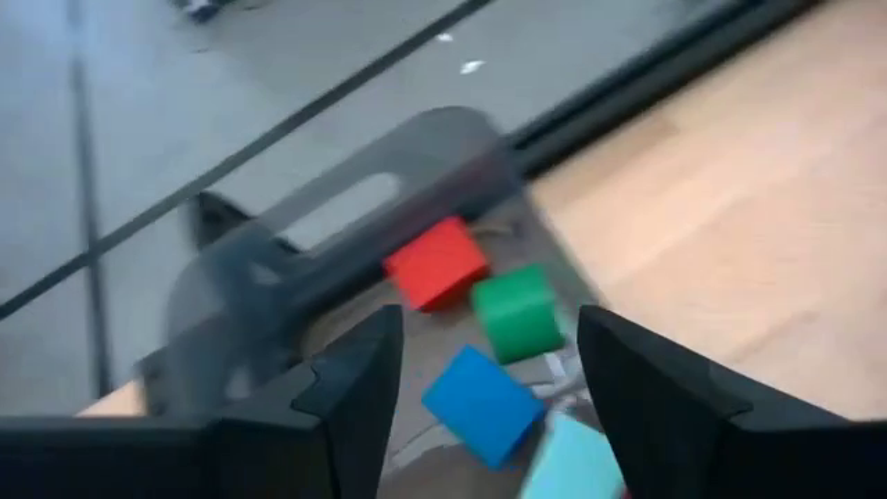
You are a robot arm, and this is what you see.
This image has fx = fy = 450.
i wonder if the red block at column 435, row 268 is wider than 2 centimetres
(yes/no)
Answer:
yes
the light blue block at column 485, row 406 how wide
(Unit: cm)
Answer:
roughly 3.9 centimetres
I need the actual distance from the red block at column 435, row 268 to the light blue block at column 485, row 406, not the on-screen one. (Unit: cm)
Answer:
roughly 6.3 centimetres
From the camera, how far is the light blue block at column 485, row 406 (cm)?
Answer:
roughly 17.1 centimetres
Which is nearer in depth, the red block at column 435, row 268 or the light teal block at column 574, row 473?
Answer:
the light teal block
